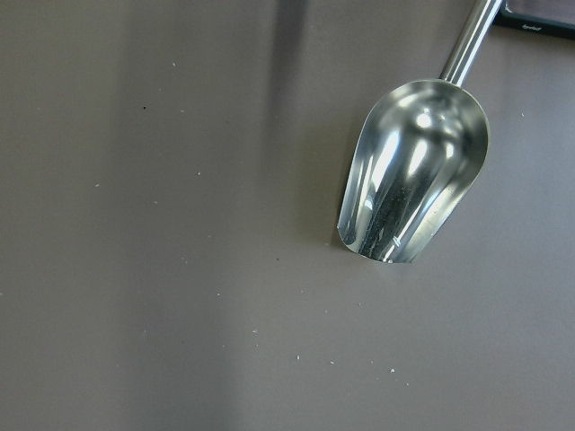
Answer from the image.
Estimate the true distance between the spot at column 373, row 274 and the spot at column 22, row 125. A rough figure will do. That's roughly 32 cm.
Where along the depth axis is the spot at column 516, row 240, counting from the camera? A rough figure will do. I'd say 36 cm.
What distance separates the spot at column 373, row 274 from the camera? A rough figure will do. 36 cm, roughly.
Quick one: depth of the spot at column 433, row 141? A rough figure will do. I'd say 33 cm.
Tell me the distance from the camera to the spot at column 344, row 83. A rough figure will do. The spot at column 344, row 83 sits about 36 cm away.
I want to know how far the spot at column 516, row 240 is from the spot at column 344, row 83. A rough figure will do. My estimate is 20 cm.
